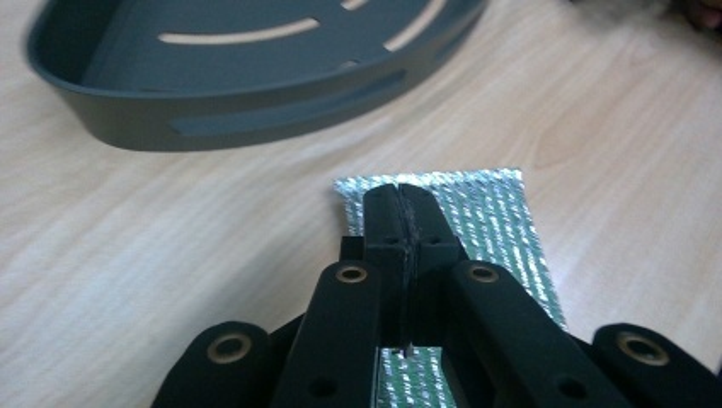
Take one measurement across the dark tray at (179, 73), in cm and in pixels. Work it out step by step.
True span ≈ 17.2 cm
Edges: (41, 75), (426, 75)
Span in the image = 426 - 41 = 385 px
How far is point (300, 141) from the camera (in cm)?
18.6
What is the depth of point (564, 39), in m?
0.250
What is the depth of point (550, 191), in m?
0.198
